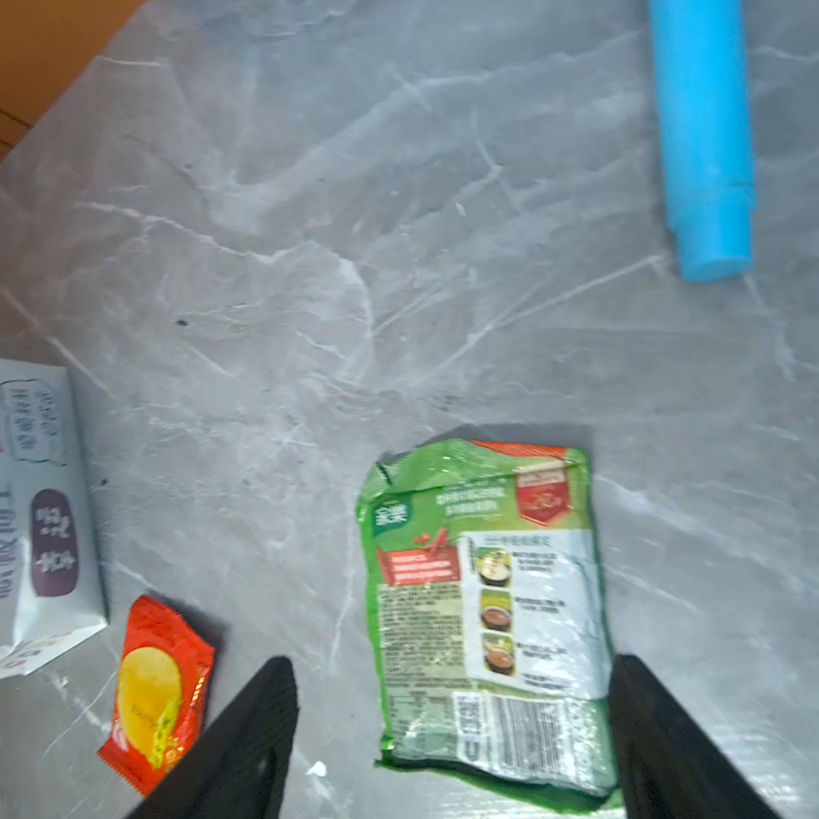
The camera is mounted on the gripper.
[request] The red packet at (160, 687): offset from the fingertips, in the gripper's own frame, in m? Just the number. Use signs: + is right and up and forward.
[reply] -0.178, -0.191, 0.131
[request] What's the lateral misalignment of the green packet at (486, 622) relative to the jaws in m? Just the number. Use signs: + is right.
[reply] 0.018
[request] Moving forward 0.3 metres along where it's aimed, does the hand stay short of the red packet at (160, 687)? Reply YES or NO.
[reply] NO.
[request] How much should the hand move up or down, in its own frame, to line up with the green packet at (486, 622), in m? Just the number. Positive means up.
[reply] -0.088
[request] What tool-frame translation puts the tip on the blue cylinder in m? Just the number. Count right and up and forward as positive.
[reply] 0.097, 0.090, 0.137
